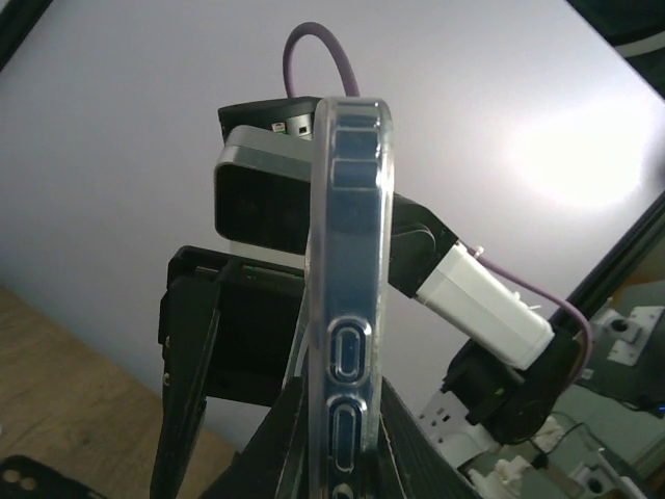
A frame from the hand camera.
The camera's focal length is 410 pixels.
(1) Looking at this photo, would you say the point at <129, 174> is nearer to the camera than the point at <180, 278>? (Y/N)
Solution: N
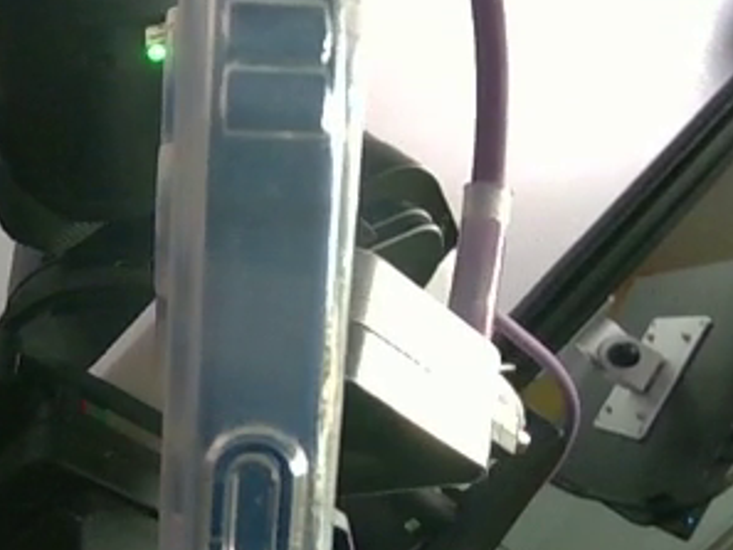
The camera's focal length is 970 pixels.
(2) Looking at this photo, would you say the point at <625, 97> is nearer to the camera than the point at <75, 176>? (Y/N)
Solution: N
